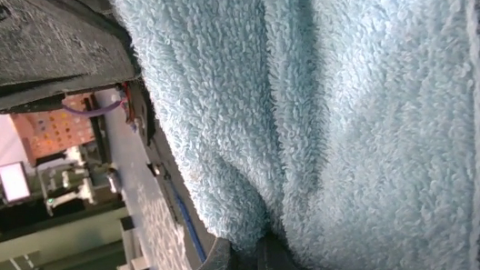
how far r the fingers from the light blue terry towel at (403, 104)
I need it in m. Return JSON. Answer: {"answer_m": 0.082}
